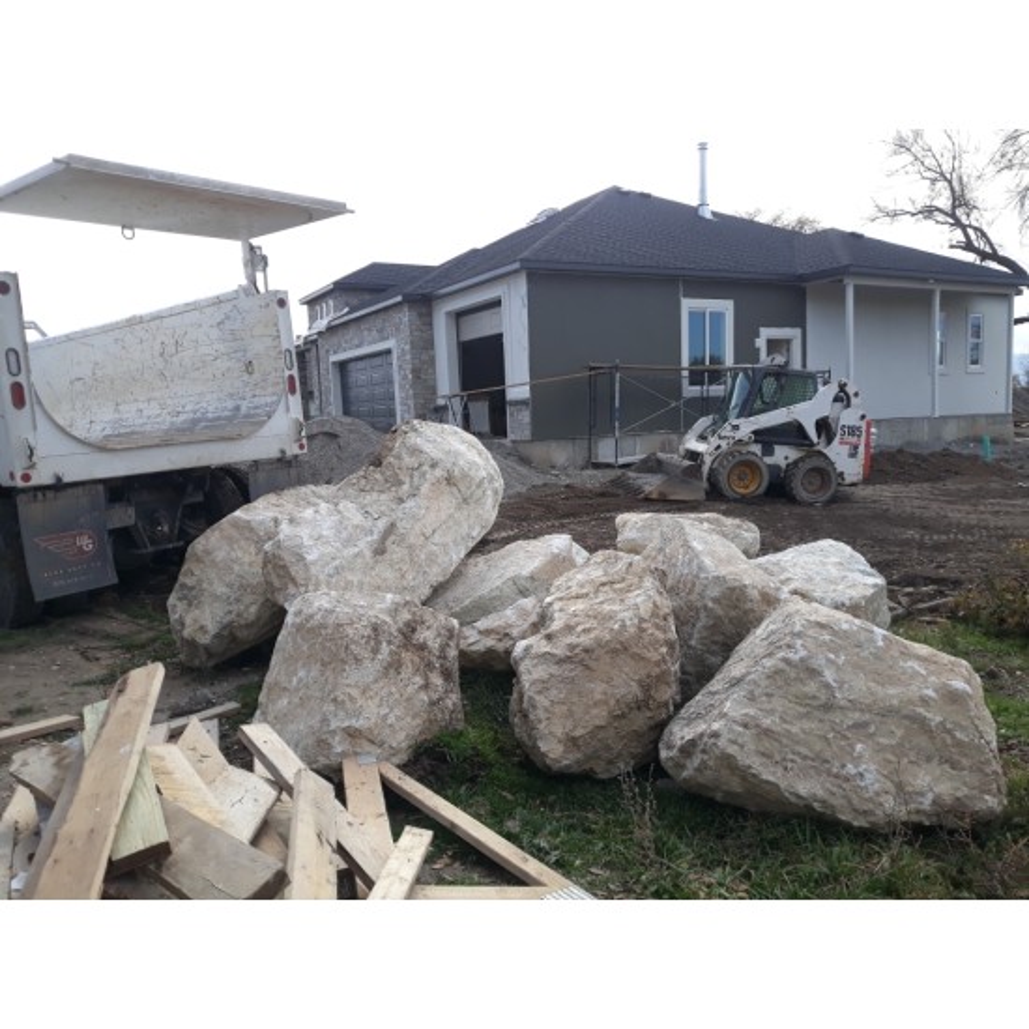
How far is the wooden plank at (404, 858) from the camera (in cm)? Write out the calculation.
Opposite edges: (423, 828), (386, 900)
Real size ≈ 27.9 cm
Apparent size = √((423 − 386)² + (900 − 828)²) = 81 px
Focal length ≈ 890 px
Distance from the camera = focal length × real size ÷ apparent size = 890 × 27.9 ÷ 81 = 306.6 cm
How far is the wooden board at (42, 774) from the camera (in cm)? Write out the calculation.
Opposite edges: (9, 762), (74, 762)
Real size ≈ 23.8 cm
Apparent size = 74 − 9 = 65 px
Distance from the camera = focal length × real size ÷ apparent size = 890 × 23.8 ÷ 65 = 325.9 cm
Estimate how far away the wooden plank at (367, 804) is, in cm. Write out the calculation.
Opposite edges: (365, 759), (383, 852)
Real size ≈ 38.9 cm
Apparent size = √((383 − 365)² + (852 − 759)²) = 95 px
Distance from the camera = focal length × real size ÷ apparent size = 890 × 38.9 ÷ 95 = 364.4 cm
